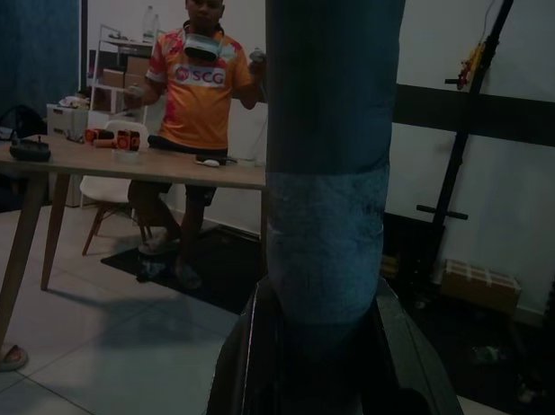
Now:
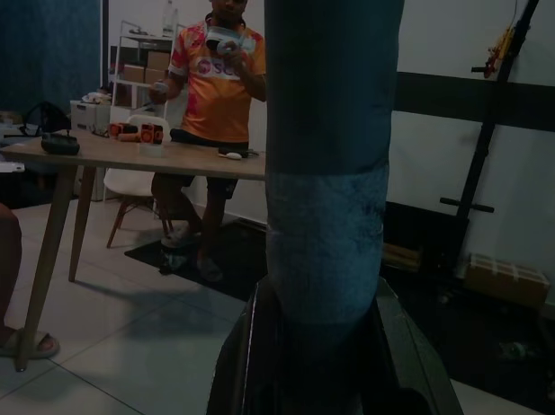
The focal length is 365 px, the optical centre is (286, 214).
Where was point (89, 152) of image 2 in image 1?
[62, 158]
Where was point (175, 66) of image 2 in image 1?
[153, 73]
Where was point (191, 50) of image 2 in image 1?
[168, 57]
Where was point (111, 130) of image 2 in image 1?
[87, 136]
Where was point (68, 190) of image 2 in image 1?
[40, 196]
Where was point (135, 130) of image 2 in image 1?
[111, 136]
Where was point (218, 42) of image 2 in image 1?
[196, 50]
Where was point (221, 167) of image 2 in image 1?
[199, 174]
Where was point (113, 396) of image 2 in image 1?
[85, 408]
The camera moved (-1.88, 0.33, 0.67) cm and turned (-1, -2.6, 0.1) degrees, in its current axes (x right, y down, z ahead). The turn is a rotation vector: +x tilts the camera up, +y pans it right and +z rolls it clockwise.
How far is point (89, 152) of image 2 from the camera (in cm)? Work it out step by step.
Same point in image 1: (62, 158)
Lens distortion: small
Without the rotation = (62, 158) rotated by (1, 2.6, -0.1) degrees = (84, 153)
Disparity in x = 84 - 89 = -5 px, too small to triangulate
Depth ~ 110.3 cm
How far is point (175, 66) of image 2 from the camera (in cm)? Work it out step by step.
Same point in image 1: (153, 73)
Lens distortion: small
Without the rotation = (153, 73) rotated by (1, 2.6, -0.1) degrees = (170, 68)
Disparity in x = 170 - 175 = -5 px, too small to triangulate
Depth ~ 163.4 cm
